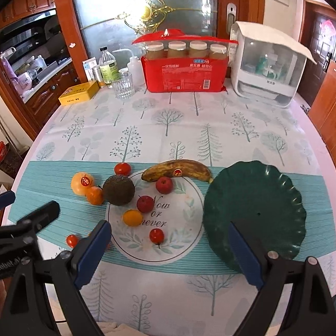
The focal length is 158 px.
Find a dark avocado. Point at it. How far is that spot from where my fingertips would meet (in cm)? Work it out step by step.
Where the fingertips would meet: at (170, 221), depth ~ 12.9 cm
Dark avocado: at (119, 190), depth ~ 27.4 cm
Forward = object depth - fingertip depth = 27.4 - 12.9 = 14.5 cm
Right of the fingertips ~ -9.0 cm
Down from the fingertips ~ -1.4 cm
Distance = sqrt(forward**2 + right**2 + down**2) = sqrt(14.5**2 + (-9.0)**2 + (-1.4)**2) = 17.1 cm
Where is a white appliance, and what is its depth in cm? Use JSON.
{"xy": [269, 65], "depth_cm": 35.5}
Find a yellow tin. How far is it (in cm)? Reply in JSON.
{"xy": [79, 93], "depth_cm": 52.3}
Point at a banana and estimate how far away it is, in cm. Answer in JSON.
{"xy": [176, 170], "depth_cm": 31.9}
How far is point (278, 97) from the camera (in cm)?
44.8
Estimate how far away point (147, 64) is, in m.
0.411
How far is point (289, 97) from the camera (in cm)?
41.4
